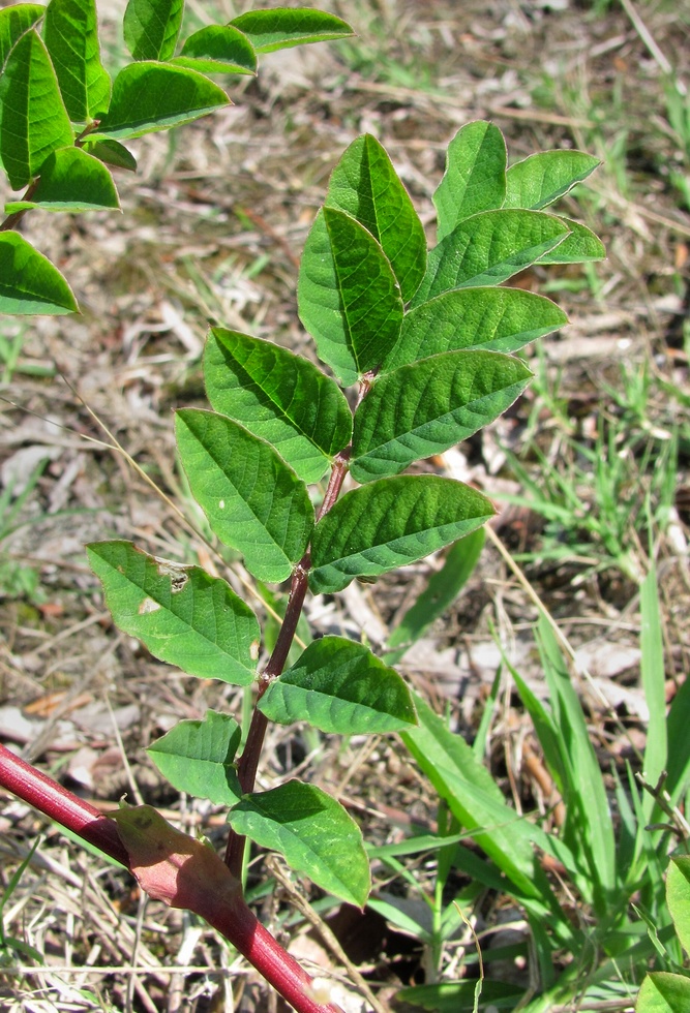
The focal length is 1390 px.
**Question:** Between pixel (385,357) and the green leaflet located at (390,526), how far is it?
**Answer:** It's about 0.038 meters.

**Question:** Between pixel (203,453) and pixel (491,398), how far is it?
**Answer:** It's about 0.056 meters.

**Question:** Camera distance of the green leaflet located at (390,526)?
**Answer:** I'd say 0.261 meters.

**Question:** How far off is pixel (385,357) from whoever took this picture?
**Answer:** Around 0.279 meters.

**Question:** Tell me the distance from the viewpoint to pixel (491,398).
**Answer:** The camera is 0.257 meters from pixel (491,398).

